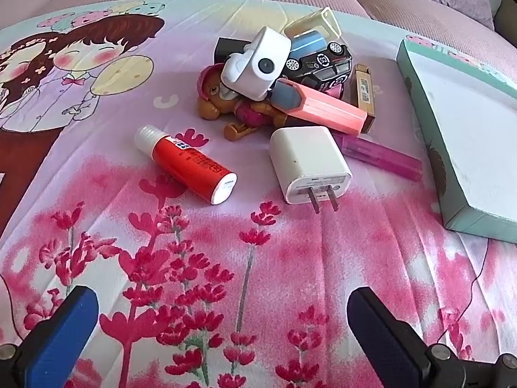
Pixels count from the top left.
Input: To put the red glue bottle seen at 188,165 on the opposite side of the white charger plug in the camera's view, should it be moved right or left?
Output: Right.
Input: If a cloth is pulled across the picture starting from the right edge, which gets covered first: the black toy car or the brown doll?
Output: The black toy car.
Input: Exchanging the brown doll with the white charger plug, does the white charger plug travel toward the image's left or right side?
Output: Left.
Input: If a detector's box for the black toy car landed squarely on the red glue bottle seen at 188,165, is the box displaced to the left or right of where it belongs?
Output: Left.
